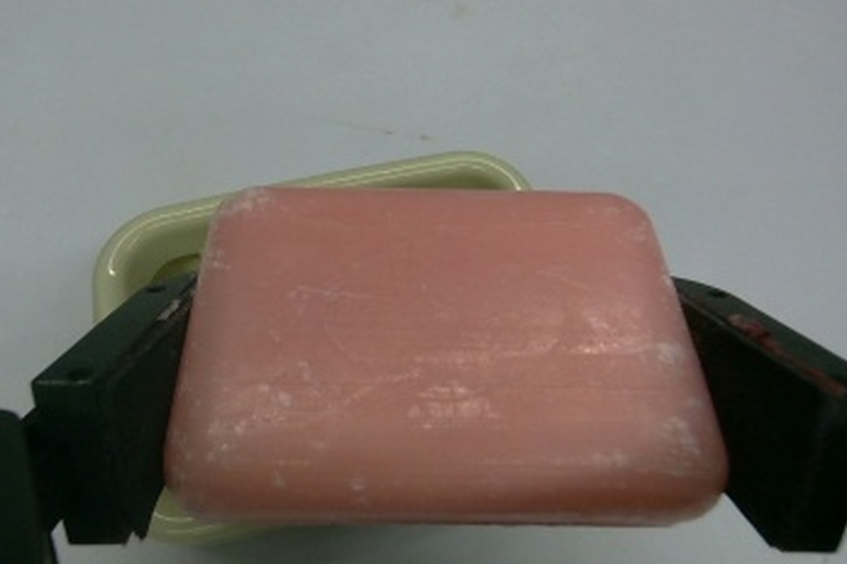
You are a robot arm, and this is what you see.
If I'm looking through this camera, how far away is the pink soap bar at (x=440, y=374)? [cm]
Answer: 6.9 centimetres from the camera.
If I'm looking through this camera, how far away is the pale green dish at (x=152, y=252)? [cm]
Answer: 14.3 centimetres from the camera.
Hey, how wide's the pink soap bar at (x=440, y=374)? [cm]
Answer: Roughly 4.8 centimetres.
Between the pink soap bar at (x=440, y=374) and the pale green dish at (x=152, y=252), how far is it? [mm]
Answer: Estimated: 102 millimetres.
